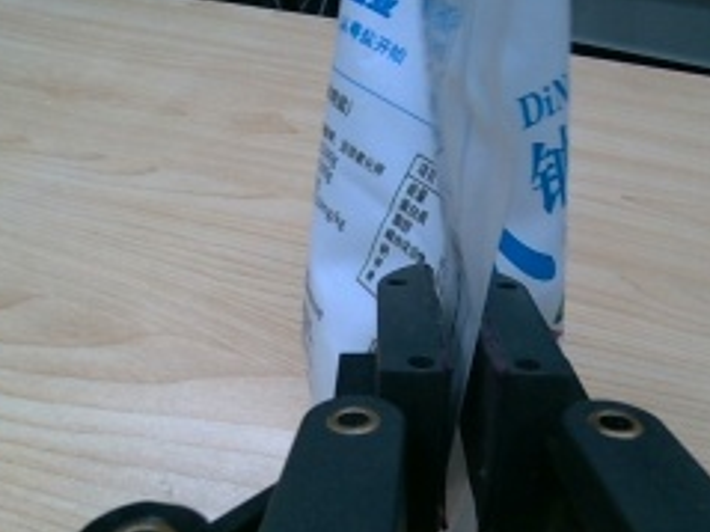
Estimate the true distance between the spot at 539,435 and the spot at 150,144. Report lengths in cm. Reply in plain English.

The estimated distance from the spot at 150,144 to the spot at 539,435 is 31.0 centimetres.

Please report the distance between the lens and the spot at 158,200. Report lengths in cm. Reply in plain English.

The distance from the camera to the spot at 158,200 is 30.2 centimetres.

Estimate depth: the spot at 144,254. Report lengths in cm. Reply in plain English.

Along the camera's viewing axis, the spot at 144,254 is 27.2 centimetres out.

